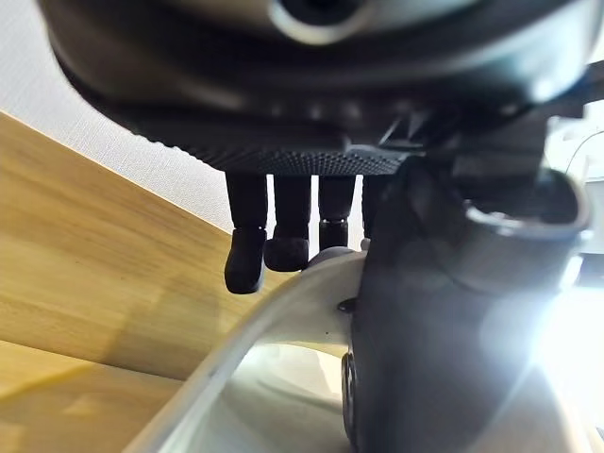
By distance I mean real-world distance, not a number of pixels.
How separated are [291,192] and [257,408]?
0.089 m

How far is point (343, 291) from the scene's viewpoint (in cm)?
9.1

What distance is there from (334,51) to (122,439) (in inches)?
5.57

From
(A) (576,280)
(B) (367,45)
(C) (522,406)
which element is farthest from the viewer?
(A) (576,280)

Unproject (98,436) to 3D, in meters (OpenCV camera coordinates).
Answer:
(-0.080, 0.073, 0.102)

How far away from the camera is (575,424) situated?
0.290 feet

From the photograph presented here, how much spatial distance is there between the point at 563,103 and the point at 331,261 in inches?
2.37

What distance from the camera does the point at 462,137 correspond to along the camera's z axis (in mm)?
51

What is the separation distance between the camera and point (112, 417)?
4.37 inches

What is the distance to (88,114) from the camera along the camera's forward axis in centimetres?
12.8

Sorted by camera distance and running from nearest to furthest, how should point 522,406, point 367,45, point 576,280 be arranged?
1. point 367,45
2. point 522,406
3. point 576,280

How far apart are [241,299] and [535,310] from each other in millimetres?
151

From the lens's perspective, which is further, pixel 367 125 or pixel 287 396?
pixel 287 396

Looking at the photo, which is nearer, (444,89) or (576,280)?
(444,89)

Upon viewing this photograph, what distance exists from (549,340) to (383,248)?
0.041m

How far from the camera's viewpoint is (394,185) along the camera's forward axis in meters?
0.062

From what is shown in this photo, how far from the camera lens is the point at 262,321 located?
0.094 metres

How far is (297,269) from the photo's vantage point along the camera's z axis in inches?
4.95

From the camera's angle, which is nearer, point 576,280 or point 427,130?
point 427,130

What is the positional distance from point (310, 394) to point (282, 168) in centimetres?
11.3

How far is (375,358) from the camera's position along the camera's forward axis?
6.2 centimetres

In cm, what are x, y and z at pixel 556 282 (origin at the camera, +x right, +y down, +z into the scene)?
(4.3, 0.7, 4.9)

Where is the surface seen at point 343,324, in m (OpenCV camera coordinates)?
(0.010, 0.029, 0.097)
